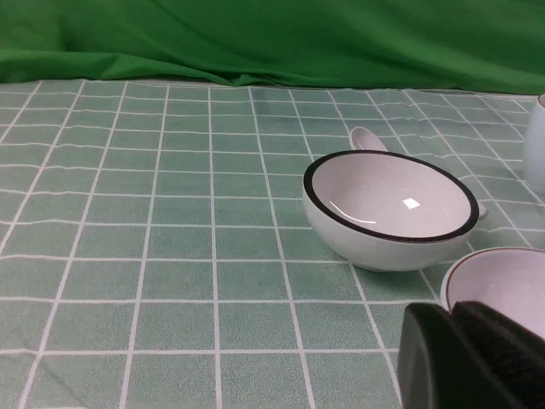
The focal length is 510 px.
| larger camera distance point (466, 389) or point (489, 268) | point (489, 268) |
| distance between point (466, 389) and point (121, 49) (cm) | 59.4 |
| closest to lens, point (302, 289) or point (494, 138) | point (302, 289) |
| nearer to lens (point (121, 49) / point (420, 341)) | point (420, 341) |
| camera depth of point (468, 99) (cm) | 64.7 |
| straight-line distance point (489, 268) to point (468, 99) (cm) | 37.1 |
